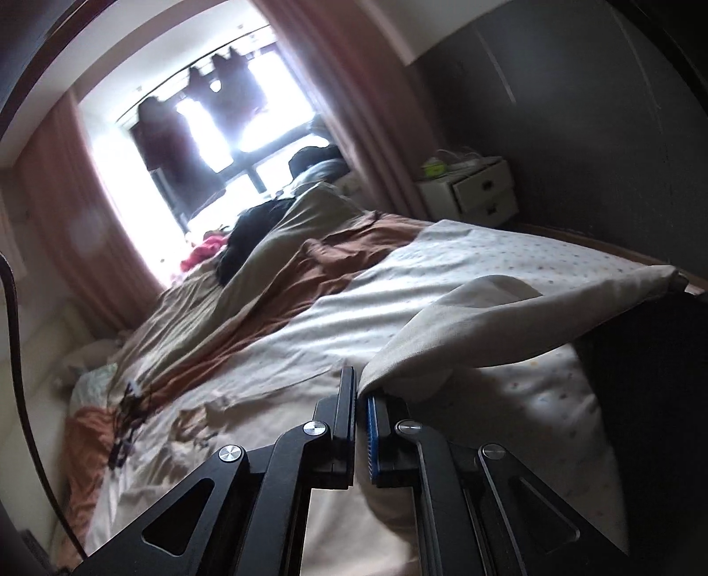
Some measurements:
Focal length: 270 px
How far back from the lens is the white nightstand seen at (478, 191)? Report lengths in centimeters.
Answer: It's about 109.6 centimeters away.
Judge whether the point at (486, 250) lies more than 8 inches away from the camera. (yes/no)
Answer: Yes
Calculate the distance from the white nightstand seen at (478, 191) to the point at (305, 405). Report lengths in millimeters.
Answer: It comes to 1174 millimeters.
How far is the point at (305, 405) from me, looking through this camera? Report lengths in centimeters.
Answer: About 37.3 centimeters from the camera.
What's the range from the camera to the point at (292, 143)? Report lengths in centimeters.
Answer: The camera is 200.4 centimeters from the point at (292, 143).
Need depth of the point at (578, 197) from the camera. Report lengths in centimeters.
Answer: Close to 80.0 centimeters.
